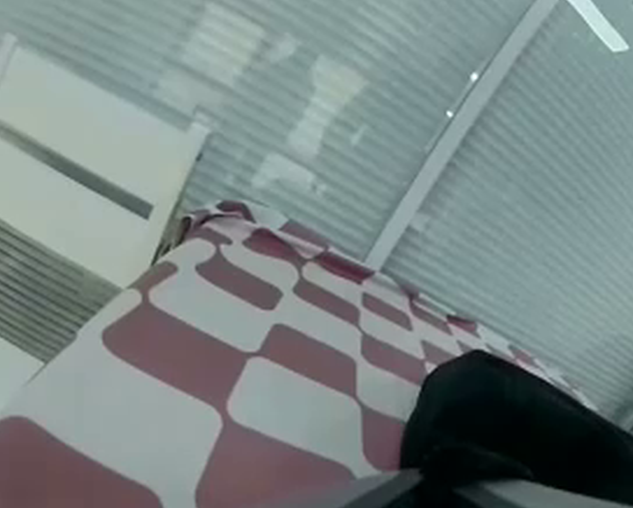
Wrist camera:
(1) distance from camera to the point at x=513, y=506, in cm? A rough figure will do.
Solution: 6
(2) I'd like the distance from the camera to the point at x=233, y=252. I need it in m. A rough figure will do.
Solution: 0.42
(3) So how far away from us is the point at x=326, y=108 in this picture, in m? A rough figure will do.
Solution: 0.56
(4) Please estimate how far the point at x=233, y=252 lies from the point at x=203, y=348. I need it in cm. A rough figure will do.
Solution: 19
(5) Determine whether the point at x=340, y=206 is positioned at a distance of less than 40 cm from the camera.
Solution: no
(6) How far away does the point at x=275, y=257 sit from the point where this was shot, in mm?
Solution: 465
